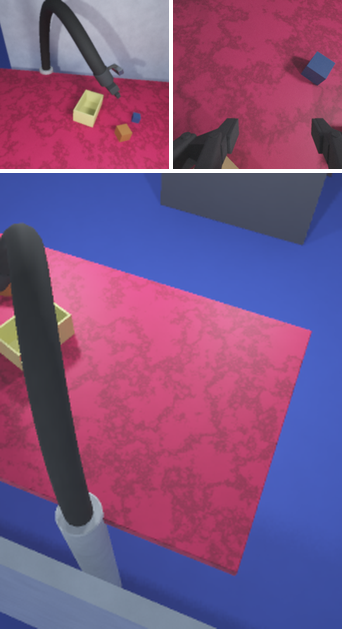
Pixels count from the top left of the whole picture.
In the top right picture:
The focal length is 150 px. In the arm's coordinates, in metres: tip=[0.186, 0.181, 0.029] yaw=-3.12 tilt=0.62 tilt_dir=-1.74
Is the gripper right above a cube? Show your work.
Cube: at (318, 68)
Where the gripper would land if lowered straight down: (264, 130)
Gap right in the image ≈ 0.076 m
Gap up in the image ≈ 0.082 m
Image right, in the arm's axes = (cos(yaw), sin(yaw)) = (cos(-3.12), sin(-3.12)) = (-1.000, -0.022)
Image up, in the arm's axes = (-sin(yaw), cos(yaw)) = (0.022, -1.000)
Move = gap right × image right + gap up × image up = 0.076 × (-1.000, -0.022) + 0.082 × (0.022, -1.000) = (-0.074, -0.084) m
Goal = tip + move = (0.186, 0.181) + (-0.074, -0.084) = (0.112, 0.097) m
Length of the move = √((-0.074)² + (-0.084)²) = 0.112 m
Lined up (within 0.02 m)? 0.112 ≥ 0.02, so no
